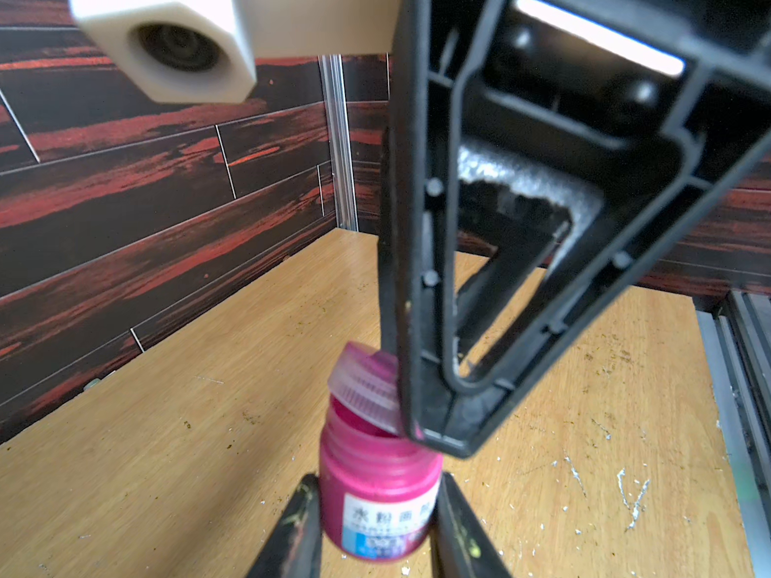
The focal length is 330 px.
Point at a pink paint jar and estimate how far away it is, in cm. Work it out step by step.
Pixel: (380, 475)
Edges: (320, 445), (442, 463)
Span in pixels = sqrt((442 - 320)**2 + (463 - 445)**2) = 123 px
True span ~ 2.9 cm
Depth = focal length * true span / span in pixels = 330 * 2.9 / 123 = 7.8 cm
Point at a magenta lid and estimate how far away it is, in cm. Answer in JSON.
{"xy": [373, 405], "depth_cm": 7.5}
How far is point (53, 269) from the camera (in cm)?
39.2
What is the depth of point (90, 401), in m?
0.43
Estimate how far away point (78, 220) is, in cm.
40.0
